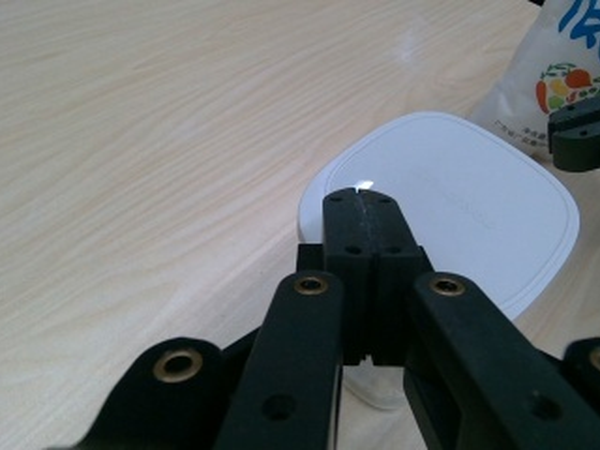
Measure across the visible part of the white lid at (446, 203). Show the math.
Real size ≈ 7.2 cm
Endpoints: (332, 161), (571, 250)
Apparent size = sqrt((571 - 332)^2 + (250 - 161)^2) = 255 px
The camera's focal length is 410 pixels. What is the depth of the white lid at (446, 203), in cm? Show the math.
Distance from the camera = focal length * real size / apparent size = 410 * 7.2 / 255 = 11.6 cm
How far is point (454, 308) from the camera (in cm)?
6.9
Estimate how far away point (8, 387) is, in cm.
19.0
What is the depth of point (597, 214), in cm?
29.0
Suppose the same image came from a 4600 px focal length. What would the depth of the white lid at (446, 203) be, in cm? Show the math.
Distance from the camera = focal length * real size / apparent size = 4600 * 7.2 / 255 = 129.9 cm
